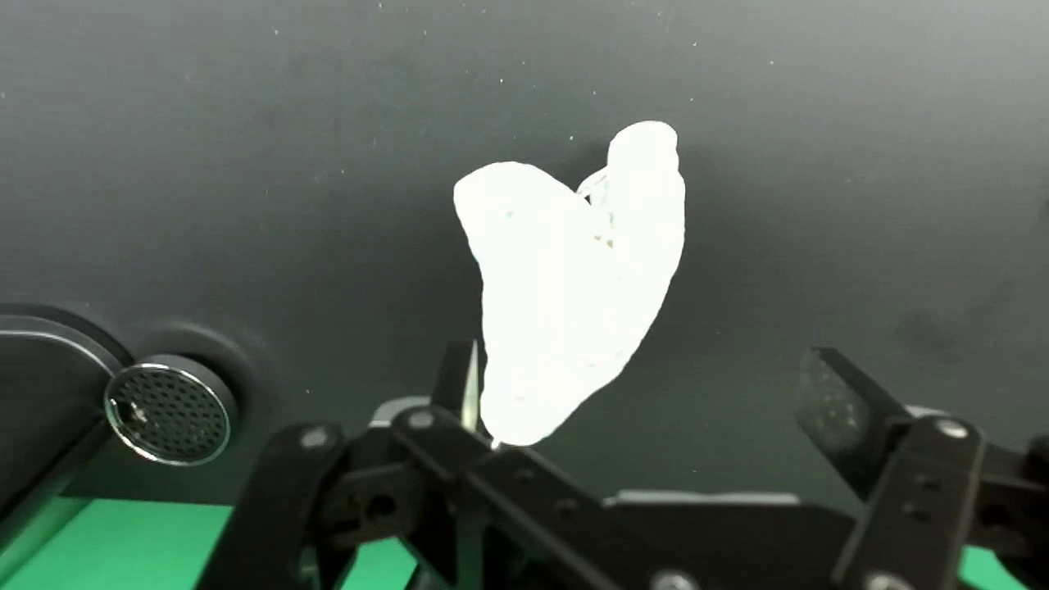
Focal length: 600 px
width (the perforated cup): 93 mm
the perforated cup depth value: 445 mm
